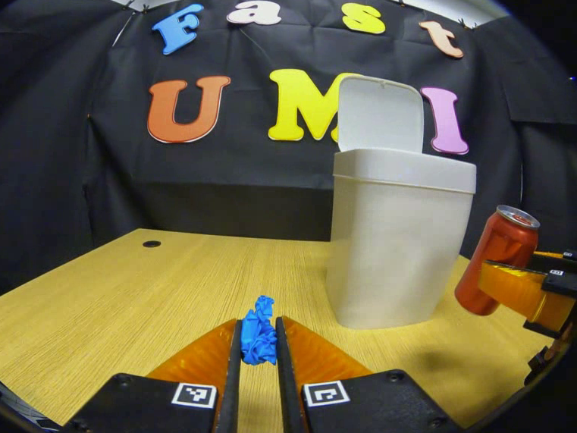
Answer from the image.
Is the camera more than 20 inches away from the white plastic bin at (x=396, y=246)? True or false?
false
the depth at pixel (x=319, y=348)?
approximately 3.9 inches
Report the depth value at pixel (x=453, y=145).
approximately 26.8 inches
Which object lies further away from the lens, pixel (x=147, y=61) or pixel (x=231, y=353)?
pixel (x=147, y=61)
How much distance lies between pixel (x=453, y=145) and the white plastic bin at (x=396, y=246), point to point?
approximately 27.2 inches
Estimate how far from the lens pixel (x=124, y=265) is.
approximately 16.9 inches
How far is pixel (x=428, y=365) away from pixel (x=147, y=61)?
approximately 49.5 inches
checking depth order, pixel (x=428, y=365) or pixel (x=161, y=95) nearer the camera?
pixel (x=428, y=365)
